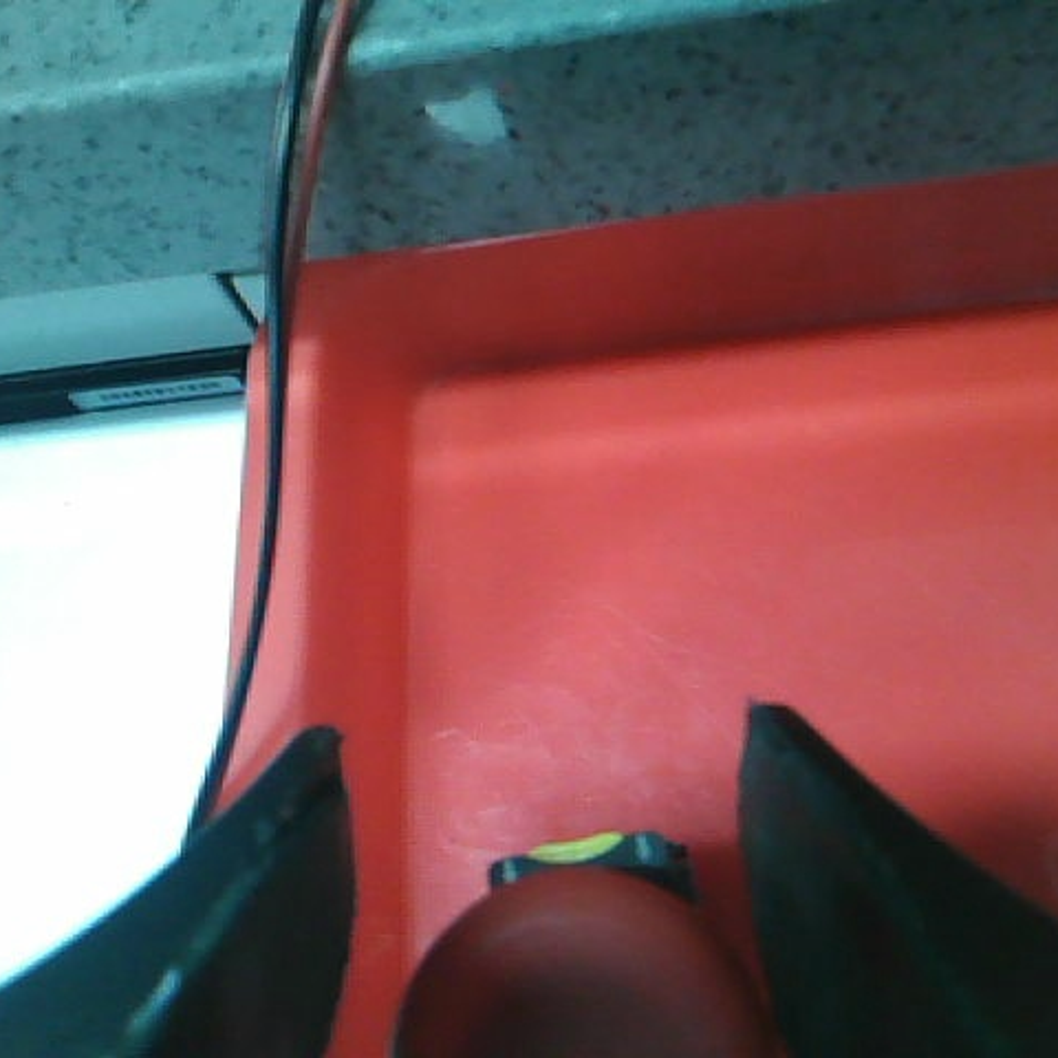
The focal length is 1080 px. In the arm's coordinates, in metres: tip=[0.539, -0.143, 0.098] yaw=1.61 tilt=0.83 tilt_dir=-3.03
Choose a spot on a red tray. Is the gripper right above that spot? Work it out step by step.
Red tray: at (812, 452)
Going straight down, the gripper lands at: (593, 872)
Gap right in the image ≈ 0.045 m
Gap up in the image ≈ 0.080 m
Image right, in the arm's axes = (cos(yaw), sin(yaw)) = (cos(1.61), sin(1.61)) = (-0.039, 0.999)
Image up, in the arm's axes = (-sin(yaw), cos(yaw)) = (-0.999, -0.039)
Move = gap right * image right + gap up * image up = 0.045 * (-0.039, 0.999) + 0.080 * (-0.999, -0.039) = (-0.082, 0.042) m
New position = tip + move = (0.539, -0.143) + (-0.082, 0.042) = (0.457, -0.101) m
Length of the move = sqrt((-0.082)^2 + 0.042^2) = 0.092 m
Lined up (within 0.02 m)? 0.092 >= 0.02, so no
